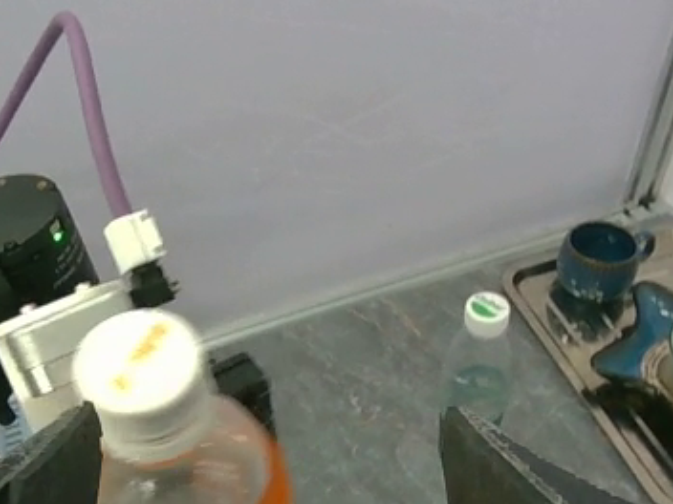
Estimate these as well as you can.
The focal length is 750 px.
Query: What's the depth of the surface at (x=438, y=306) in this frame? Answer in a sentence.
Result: The distance between the lens and the surface at (x=438, y=306) is 87 cm.
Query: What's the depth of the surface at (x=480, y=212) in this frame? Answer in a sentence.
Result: The distance between the lens and the surface at (x=480, y=212) is 96 cm.
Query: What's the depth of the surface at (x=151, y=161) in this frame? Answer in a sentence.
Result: The distance between the lens and the surface at (x=151, y=161) is 74 cm.
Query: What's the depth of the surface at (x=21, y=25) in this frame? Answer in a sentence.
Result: The distance between the lens and the surface at (x=21, y=25) is 62 cm.
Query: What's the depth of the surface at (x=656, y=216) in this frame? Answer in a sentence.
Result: The distance between the lens and the surface at (x=656, y=216) is 99 cm.
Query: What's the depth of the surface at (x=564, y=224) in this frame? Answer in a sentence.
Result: The distance between the lens and the surface at (x=564, y=224) is 103 cm.
